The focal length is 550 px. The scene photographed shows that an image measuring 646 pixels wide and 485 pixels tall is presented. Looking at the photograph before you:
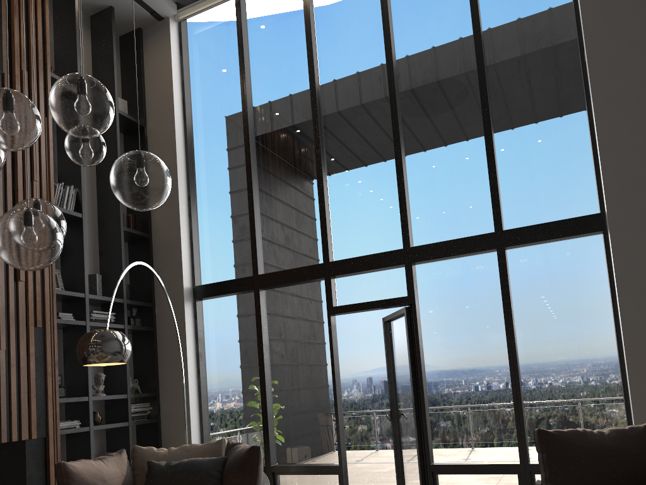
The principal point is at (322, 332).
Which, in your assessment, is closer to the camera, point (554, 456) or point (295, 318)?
point (554, 456)

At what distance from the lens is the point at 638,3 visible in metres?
4.42

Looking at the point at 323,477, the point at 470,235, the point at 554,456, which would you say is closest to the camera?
the point at 554,456

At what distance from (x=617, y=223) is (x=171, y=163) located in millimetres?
4702

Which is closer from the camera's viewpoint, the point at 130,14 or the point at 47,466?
the point at 47,466

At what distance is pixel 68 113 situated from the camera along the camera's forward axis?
1.92m

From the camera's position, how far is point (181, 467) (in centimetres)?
415

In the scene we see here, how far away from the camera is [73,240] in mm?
5621

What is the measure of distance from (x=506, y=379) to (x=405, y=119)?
2.73 meters

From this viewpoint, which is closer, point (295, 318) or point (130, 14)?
point (295, 318)

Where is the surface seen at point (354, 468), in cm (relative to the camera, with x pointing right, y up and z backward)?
(47, -204, -832)

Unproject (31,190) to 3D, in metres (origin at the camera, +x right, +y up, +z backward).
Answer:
(-2.59, 1.26, -4.92)

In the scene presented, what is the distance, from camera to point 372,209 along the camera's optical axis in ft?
18.4

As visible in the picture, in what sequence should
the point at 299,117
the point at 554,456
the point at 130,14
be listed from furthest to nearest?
the point at 130,14 → the point at 299,117 → the point at 554,456

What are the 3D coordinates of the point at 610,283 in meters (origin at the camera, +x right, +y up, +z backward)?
(2.37, 0.40, -4.54)

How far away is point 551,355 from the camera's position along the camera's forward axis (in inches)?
189

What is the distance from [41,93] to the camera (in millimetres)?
5097

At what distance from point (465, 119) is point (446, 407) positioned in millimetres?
2728

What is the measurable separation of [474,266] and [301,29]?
130 inches

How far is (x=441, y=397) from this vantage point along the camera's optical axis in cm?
519

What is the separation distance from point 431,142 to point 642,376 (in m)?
2.82

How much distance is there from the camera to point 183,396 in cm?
521

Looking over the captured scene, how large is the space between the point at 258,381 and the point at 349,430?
480 cm
